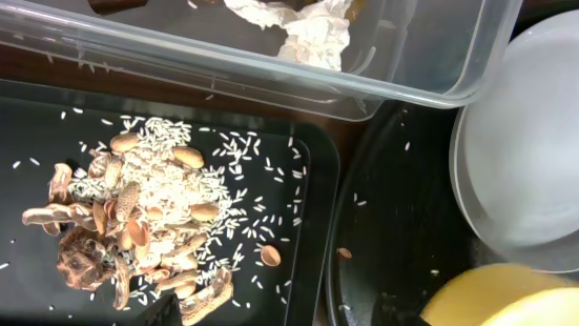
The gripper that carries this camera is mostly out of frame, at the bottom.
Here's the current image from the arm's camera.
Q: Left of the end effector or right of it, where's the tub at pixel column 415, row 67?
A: right
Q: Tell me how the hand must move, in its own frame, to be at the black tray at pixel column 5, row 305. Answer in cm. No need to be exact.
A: It's 19 cm to the left, 10 cm down and 10 cm forward in the gripper's frame.
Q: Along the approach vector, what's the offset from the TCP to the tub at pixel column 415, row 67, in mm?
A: Approximately 144 mm.
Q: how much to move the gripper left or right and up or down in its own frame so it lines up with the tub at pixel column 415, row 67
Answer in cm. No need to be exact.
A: In the tool frame, pointing the fingers straight at the tub at pixel column 415, row 67 calls for a shift of 8 cm to the right and 5 cm up.
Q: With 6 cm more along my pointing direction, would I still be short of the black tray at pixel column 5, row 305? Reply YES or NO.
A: YES
